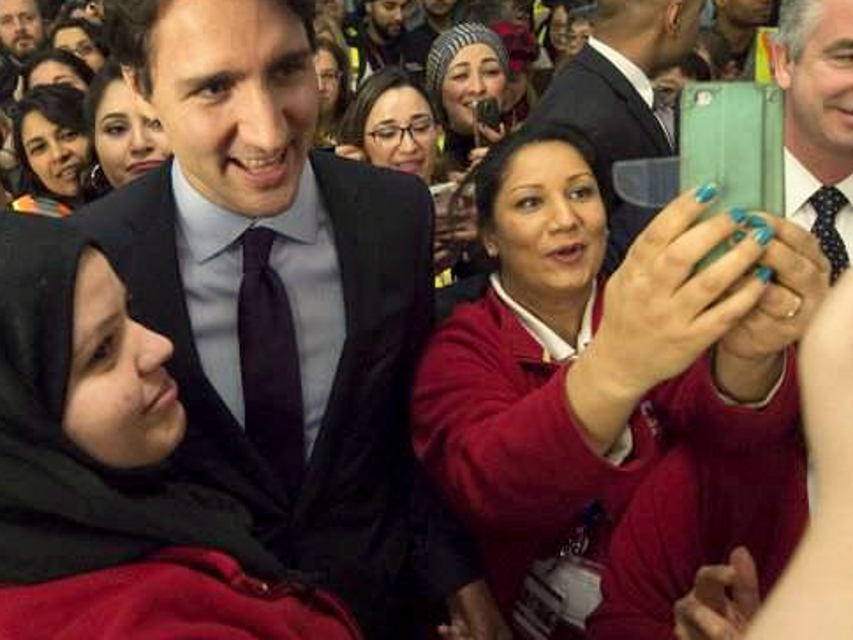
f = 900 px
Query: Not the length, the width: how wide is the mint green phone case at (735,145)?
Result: around 77 mm
